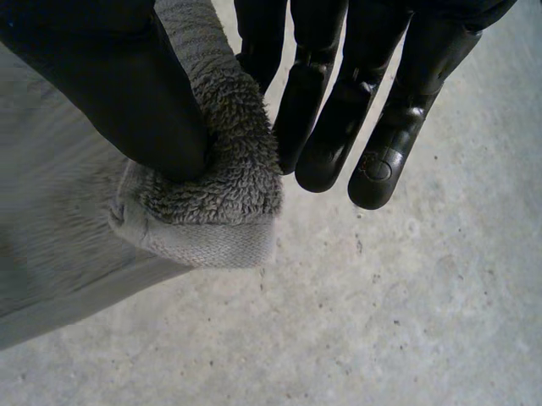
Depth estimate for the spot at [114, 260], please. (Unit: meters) 0.489 m.
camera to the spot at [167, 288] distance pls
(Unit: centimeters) 51.5 cm.
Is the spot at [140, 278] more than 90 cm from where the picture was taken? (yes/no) No.
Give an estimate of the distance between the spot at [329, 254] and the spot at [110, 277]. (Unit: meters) 0.374 m.
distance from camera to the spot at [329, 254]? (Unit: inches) 24.8 in.
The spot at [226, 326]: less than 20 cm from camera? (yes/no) No.
